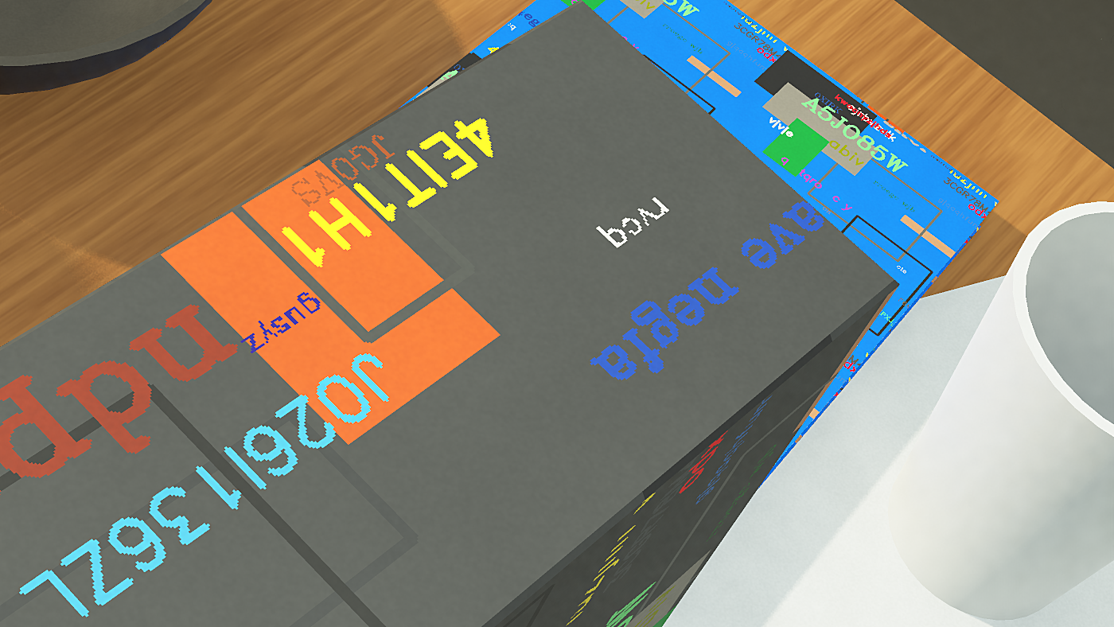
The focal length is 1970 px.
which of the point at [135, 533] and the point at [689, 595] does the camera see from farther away Probably the point at [689, 595].
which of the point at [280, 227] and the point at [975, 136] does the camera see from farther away Probably the point at [975, 136].
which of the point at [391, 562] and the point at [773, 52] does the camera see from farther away Probably the point at [773, 52].
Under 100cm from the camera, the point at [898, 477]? yes
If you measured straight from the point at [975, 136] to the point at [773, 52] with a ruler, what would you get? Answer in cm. I get 7.0cm.
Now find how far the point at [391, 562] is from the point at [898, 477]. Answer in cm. Best guess: 30.3cm.
